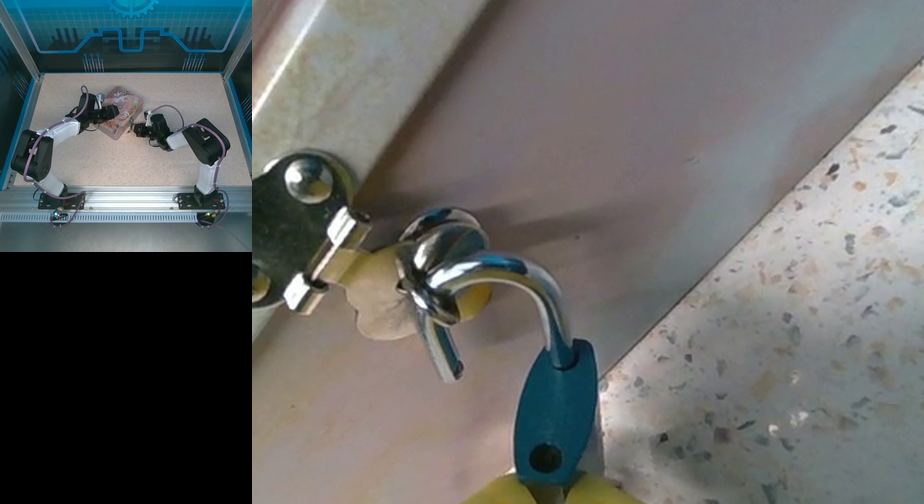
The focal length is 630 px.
Q1. From this vantage point, how far off is the padlock seen at (555, 408), in mm?
A1. 92 millimetres.

Q2. Depth-wise, the gold clasp seen at (288, 231) or the spot at (641, 213): which comes first?
A2. The gold clasp seen at (288, 231).

Q3. Okay, the spot at (822, 121) versus the spot at (516, 155): which one's closer to the camera?
A3. The spot at (516, 155).

Q4. Find the real distance, not the image one, between the spot at (443, 78) and the spot at (418, 81). Measure in mm.
A4. 4 millimetres.

Q5. What's the z-distance of the tin seen at (705, 51) from the camera, in mm?
A5. 87 millimetres.

Q6. Roughly how far is the padlock seen at (555, 408) from the spot at (641, 213) in the actual scene, in mm?
A6. 34 millimetres.

Q7. For this image, determine the depth of the spot at (905, 345). Measure in mm.
A7. 98 millimetres.

Q8. Does the spot at (418, 81) fall at a range of less than 40 millimetres from the camera? Yes or no?
A8. No.

